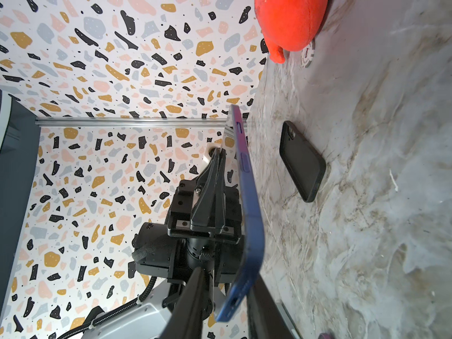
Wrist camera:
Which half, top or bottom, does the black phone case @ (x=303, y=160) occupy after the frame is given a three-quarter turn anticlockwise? bottom
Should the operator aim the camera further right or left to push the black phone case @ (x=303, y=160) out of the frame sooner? left
